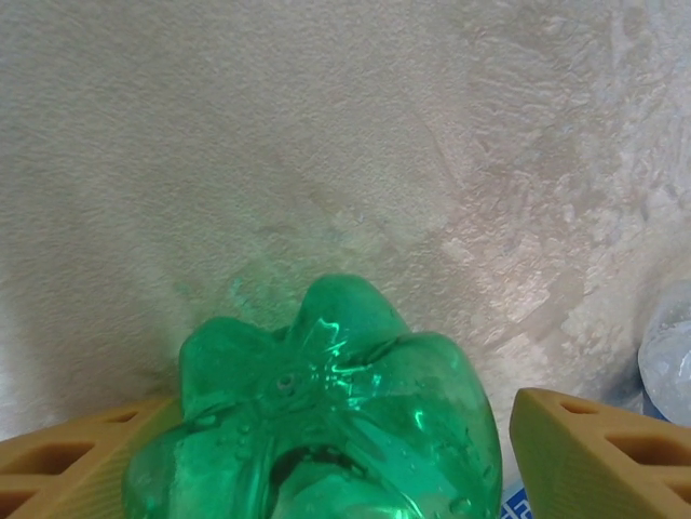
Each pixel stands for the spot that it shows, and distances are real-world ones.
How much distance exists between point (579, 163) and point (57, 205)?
130 millimetres

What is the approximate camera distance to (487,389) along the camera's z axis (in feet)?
0.50

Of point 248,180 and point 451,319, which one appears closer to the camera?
point 248,180

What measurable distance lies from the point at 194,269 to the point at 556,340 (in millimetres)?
135

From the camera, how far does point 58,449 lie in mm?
71

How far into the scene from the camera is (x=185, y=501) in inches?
2.39

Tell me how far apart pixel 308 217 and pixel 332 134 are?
19mm

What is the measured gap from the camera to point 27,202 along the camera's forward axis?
7.0 cm

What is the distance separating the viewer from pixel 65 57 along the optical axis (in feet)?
0.21

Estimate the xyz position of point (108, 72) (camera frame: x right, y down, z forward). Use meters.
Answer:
(-0.038, -0.030, 0.067)

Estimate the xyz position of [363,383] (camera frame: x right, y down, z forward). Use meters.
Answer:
(0.004, 0.021, 0.070)

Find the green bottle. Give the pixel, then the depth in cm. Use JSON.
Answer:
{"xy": [324, 422], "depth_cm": 6.6}

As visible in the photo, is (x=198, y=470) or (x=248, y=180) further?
(x=248, y=180)

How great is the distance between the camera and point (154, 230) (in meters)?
0.08

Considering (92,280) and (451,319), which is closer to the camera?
(92,280)

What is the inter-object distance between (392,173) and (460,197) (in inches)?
0.88

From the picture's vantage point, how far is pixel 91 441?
71mm

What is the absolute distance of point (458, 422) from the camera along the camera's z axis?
0.07 metres
